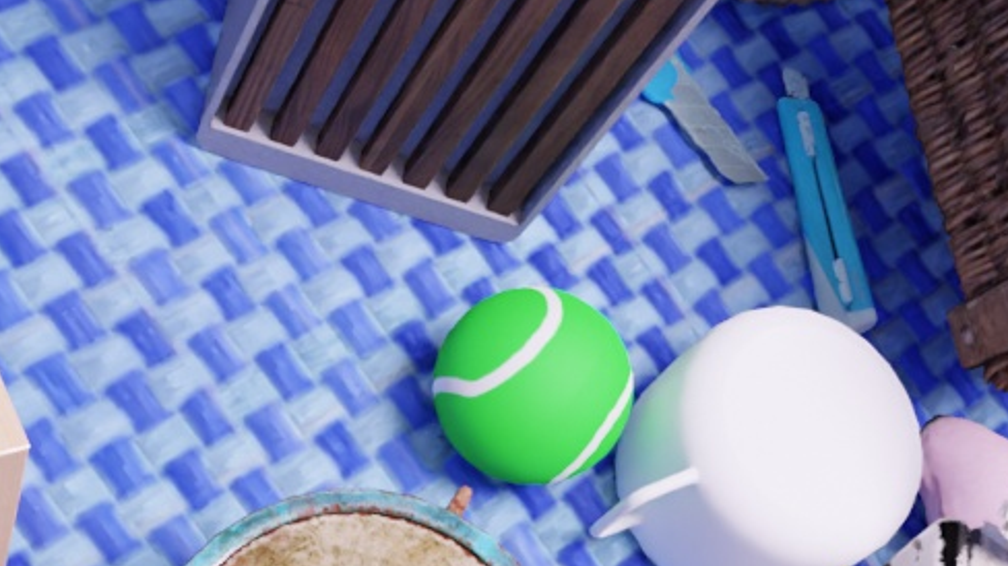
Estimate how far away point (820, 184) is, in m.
0.734
